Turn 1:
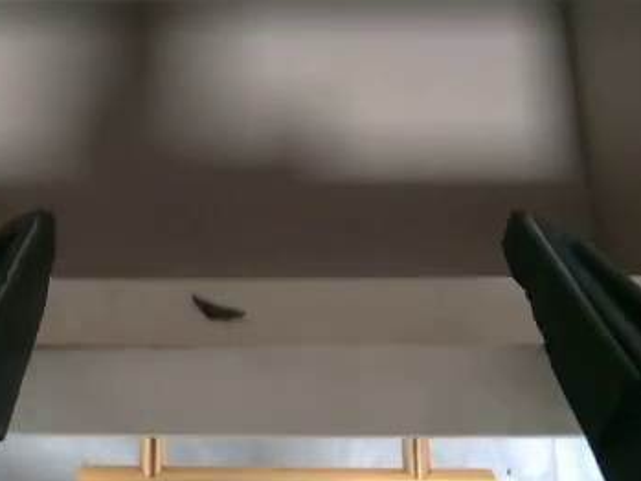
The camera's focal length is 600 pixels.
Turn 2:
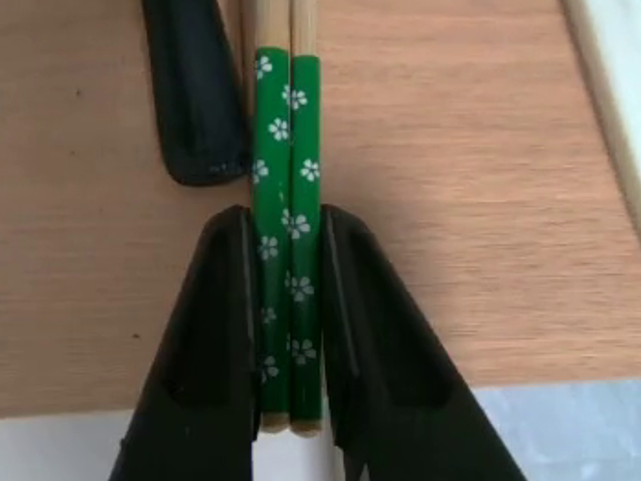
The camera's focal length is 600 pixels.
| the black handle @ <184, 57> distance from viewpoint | 16.0 centimetres |
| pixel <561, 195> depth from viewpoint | 19.5 centimetres |
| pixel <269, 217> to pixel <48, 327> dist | 7.3 centimetres |
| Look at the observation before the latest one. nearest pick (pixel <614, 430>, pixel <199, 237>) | pixel <614, 430> |
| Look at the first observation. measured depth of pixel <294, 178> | 33.7 centimetres |
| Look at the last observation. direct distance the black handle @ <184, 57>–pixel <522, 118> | 10.6 centimetres |
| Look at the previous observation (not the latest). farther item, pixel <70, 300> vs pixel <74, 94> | pixel <74, 94> |
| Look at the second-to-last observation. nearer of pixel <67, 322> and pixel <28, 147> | pixel <67, 322> |
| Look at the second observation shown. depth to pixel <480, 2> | 19.9 centimetres |
